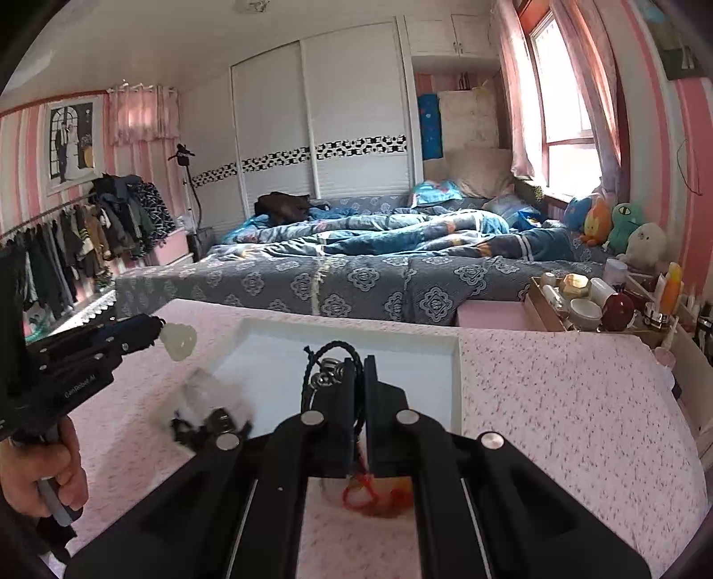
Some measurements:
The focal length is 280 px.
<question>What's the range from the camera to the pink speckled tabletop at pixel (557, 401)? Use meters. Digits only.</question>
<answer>0.241</answer>
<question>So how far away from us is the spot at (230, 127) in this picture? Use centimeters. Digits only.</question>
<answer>253.3</answer>
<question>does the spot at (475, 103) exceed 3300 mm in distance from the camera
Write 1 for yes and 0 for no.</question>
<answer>0</answer>
